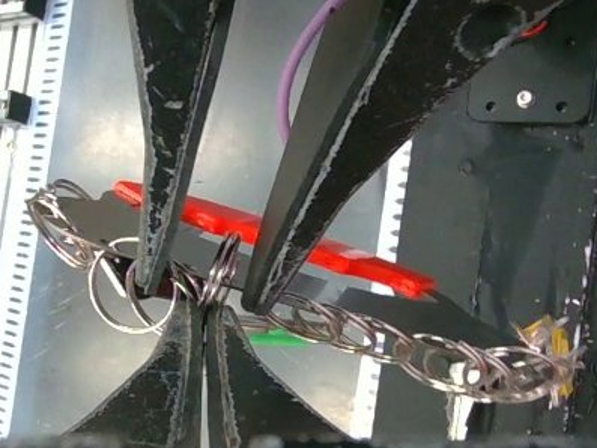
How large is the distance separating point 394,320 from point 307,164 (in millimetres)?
69

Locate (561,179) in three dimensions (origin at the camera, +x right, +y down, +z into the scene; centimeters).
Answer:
(15.6, -2.6, 41.2)

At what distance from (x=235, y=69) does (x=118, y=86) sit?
0.125 metres

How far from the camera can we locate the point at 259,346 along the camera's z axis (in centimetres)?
48.4

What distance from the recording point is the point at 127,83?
1.882ft

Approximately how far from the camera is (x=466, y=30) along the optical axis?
0.091 meters

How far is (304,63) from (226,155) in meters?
0.093

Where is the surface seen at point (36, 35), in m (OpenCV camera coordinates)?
(-0.266, -0.192, 0.632)

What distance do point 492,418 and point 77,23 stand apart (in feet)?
1.639

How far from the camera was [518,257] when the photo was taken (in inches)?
16.40

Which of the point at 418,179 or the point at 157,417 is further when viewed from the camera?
the point at 418,179

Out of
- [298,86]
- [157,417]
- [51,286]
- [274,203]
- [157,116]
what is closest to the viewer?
[157,417]

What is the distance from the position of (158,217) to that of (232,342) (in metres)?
0.027

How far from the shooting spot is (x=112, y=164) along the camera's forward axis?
571 mm

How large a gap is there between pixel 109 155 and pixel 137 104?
0.053 meters

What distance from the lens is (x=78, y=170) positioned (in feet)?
1.929

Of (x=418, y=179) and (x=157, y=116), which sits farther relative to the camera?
(x=418, y=179)

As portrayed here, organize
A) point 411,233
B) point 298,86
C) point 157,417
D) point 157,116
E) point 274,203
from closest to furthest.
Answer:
point 157,417
point 157,116
point 274,203
point 411,233
point 298,86

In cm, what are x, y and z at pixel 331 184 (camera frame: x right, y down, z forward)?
(0.5, -0.7, 11.3)

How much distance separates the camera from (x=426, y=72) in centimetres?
9.7

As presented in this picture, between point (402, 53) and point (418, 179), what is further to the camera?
point (418, 179)

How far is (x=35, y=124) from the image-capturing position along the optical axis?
0.619 metres

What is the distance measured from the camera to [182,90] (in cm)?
10.1
